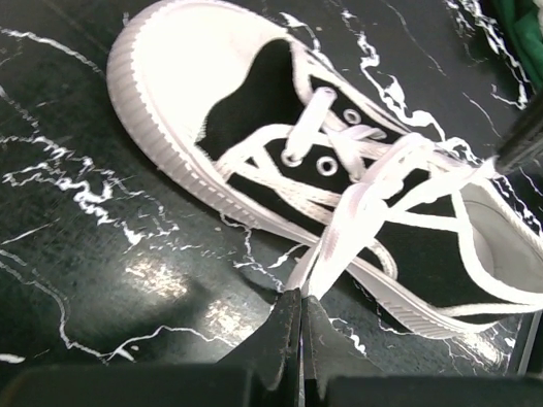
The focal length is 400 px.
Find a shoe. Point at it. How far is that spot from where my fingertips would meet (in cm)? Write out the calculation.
Where the fingertips would meet: at (304, 303), depth ≈ 14.9 cm
Shoe: at (228, 103), depth ≈ 17.2 cm
Ahead = object depth - fingertip depth = 17.2 - 14.9 = 2.3 cm
Right of the fingertips ≈ -3.3 cm
Down from the fingertips ≈ -8.3 cm
Distance = √(ahead² + right² + down²) = √(2.3² + (-3.3)² + (-8.3)²) = 9.2 cm
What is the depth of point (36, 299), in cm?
16.2
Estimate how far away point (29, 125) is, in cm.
16.7
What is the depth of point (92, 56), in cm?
18.1
